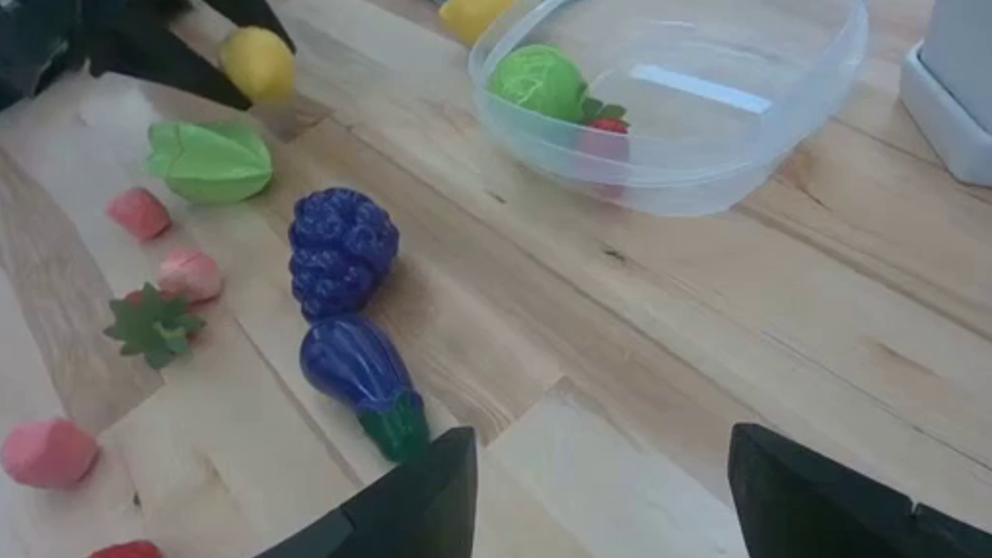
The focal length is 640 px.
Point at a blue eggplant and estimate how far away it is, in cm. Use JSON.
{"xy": [354, 372], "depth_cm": 24.8}
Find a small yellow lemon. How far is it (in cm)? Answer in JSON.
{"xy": [255, 55], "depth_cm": 35.9}
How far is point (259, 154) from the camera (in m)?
0.362
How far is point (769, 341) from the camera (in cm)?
24.9
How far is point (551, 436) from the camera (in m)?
0.246
